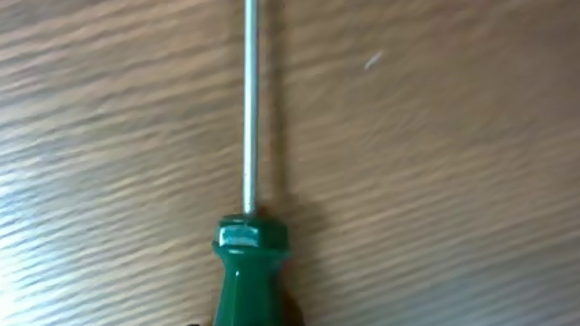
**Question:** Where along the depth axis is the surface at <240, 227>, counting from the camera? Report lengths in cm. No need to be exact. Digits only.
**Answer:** 9

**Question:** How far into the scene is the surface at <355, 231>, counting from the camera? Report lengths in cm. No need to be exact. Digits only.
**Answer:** 10

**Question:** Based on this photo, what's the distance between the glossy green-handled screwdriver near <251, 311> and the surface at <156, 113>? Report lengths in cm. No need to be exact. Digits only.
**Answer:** 5

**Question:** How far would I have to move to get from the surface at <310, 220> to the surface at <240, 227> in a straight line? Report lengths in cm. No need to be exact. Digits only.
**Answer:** 2

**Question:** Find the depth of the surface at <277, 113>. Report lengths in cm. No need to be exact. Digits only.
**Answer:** 10

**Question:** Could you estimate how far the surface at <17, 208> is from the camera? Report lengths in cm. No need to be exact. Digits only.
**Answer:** 10

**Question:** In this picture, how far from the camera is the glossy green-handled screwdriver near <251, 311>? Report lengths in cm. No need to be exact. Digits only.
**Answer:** 9

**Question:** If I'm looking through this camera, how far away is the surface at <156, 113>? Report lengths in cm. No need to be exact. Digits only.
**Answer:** 10

